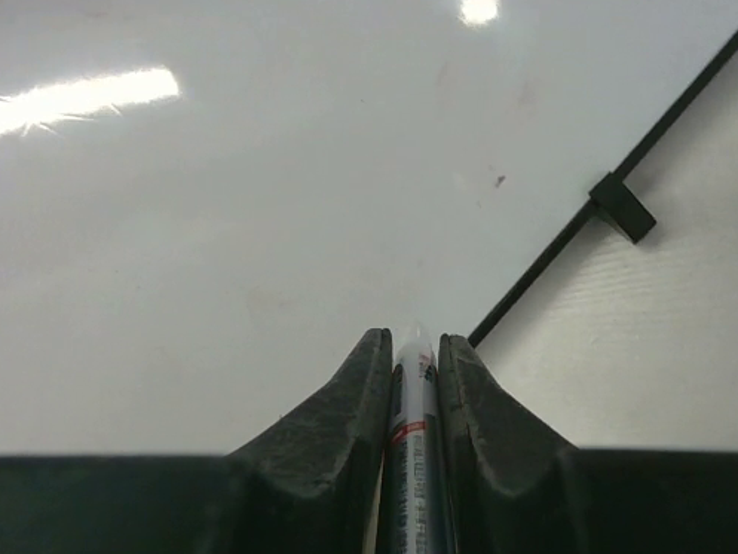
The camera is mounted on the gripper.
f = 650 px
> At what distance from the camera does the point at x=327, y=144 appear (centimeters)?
Close to 28.2 cm.
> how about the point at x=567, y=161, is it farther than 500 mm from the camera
No
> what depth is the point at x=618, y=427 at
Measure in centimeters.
28.0 cm from the camera.
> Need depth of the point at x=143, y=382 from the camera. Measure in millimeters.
It's roughly 295 mm from the lens.
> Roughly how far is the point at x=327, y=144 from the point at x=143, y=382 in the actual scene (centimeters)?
They're about 13.3 cm apart.
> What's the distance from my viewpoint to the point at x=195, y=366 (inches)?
Looks like 11.5 in.
